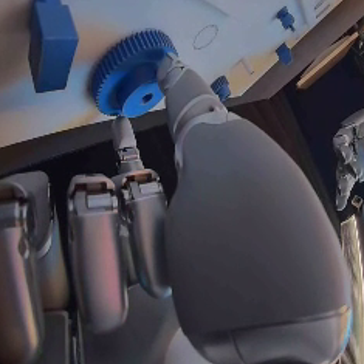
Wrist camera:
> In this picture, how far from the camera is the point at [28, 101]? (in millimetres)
94 millimetres.
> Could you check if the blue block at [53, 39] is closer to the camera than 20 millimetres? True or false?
False.
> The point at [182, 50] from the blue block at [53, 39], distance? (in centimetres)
11 centimetres.
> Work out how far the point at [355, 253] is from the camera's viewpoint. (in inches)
77 inches.
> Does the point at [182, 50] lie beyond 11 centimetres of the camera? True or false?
True.
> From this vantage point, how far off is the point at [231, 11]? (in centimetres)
12 centimetres.
